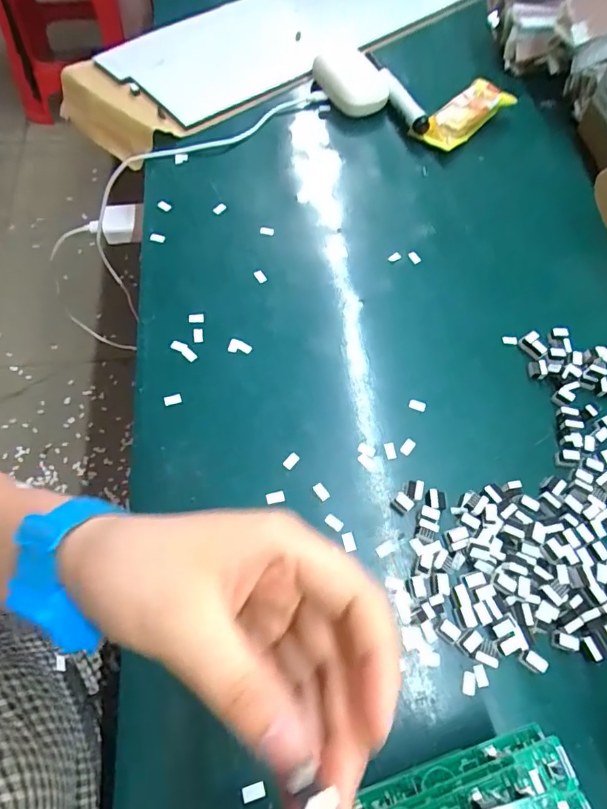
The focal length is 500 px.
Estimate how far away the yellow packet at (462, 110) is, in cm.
52.0
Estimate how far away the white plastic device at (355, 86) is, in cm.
53.9
